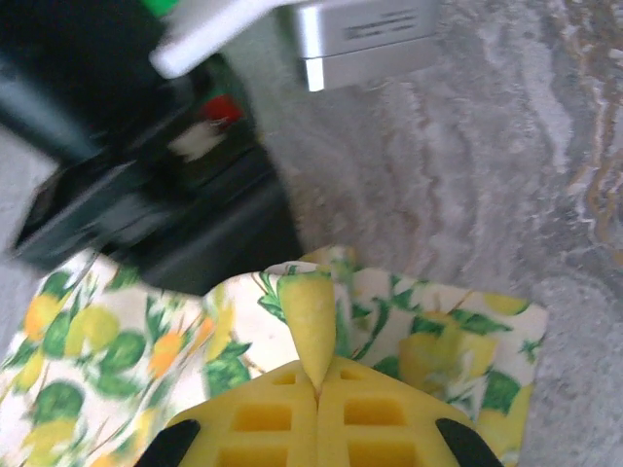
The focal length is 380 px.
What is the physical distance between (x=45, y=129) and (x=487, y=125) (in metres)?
0.170

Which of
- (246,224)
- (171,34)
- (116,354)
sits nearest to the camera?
(171,34)

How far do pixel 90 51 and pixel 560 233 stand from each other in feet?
0.559

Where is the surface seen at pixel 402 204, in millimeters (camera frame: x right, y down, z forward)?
(42, -14, 177)

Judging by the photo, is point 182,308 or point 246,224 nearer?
point 246,224

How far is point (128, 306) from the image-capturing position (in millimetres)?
178

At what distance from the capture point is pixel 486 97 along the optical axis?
0.586 feet

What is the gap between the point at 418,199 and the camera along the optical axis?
0.175 meters

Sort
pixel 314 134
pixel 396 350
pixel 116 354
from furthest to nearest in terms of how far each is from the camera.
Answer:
pixel 314 134 > pixel 116 354 > pixel 396 350

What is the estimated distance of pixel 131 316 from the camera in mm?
178

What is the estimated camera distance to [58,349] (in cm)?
17.5

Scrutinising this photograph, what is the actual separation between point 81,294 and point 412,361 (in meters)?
0.154

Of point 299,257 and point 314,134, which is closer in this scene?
point 299,257

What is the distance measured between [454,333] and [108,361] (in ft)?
0.499

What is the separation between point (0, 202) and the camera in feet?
0.924

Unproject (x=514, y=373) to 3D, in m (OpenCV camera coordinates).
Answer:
(0.075, 0.052, 0.140)

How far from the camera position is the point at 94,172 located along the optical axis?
0.332 ft

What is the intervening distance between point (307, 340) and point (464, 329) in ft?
0.298

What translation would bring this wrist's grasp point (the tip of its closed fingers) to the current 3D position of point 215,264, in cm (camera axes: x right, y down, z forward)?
(-3.4, -2.5, 3.4)

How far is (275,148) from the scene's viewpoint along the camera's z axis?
211 millimetres

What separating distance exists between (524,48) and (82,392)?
10.32 inches

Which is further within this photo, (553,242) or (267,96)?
(267,96)

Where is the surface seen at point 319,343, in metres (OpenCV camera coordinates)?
(0.001, 0.023, 0.080)

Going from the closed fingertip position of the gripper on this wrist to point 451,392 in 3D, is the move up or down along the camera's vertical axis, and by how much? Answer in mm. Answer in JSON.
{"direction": "down", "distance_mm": 22}

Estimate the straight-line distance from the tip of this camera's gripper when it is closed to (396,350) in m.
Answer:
0.066

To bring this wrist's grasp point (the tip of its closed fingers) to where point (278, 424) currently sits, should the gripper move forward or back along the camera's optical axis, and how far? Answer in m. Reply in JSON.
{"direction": "back", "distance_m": 0.021}

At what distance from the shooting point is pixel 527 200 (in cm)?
15.9
